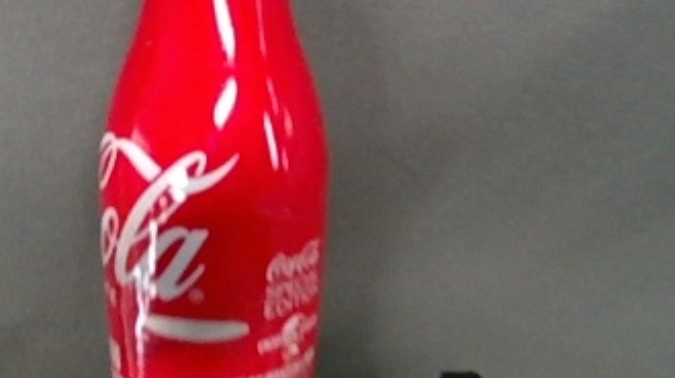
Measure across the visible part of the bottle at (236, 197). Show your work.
True size ≈ 4.8 cm
Endpoints: (101, 197), (328, 197)
Size in the image = 328 - 101 = 227 px
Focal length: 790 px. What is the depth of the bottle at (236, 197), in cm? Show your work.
Distance from the camera = focal length · true size / size in the image = 790 · 4.8 / 227 = 16.7 cm
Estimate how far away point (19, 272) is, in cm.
21.4
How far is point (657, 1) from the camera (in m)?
0.201
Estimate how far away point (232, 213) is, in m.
0.153
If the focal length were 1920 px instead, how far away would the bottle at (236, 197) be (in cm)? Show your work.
Distance from the camera = focal length · true size / size in the image = 1920 · 4.8 / 227 = 40.6 cm
